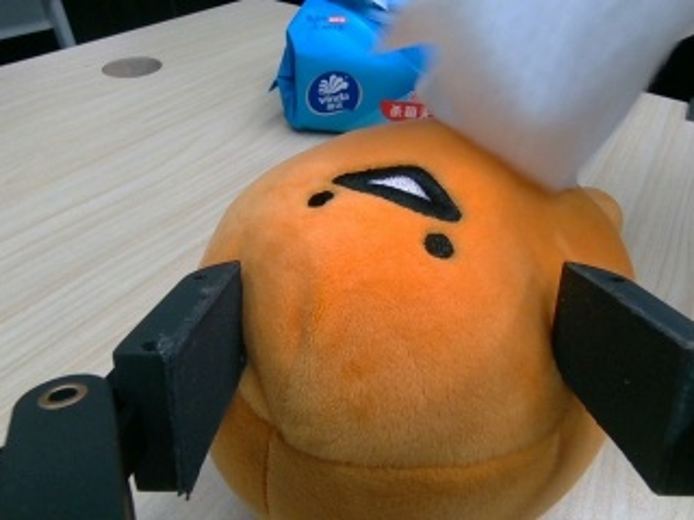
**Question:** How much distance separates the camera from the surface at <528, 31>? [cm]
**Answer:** 10 cm

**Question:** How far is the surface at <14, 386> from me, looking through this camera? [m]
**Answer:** 0.18 m

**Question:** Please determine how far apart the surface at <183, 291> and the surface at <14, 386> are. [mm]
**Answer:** 148 mm

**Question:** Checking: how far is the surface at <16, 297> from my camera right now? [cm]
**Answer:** 22 cm

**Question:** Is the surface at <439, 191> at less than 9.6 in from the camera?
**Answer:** yes

